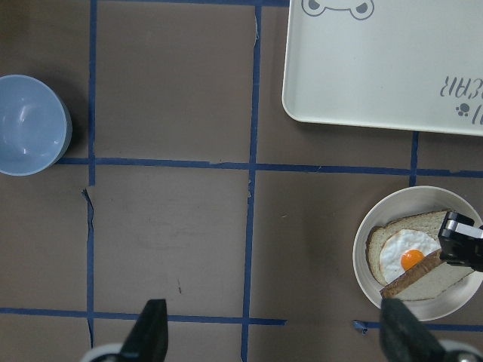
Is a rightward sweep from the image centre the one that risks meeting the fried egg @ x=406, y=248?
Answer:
yes
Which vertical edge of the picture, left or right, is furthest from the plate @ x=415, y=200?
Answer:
left
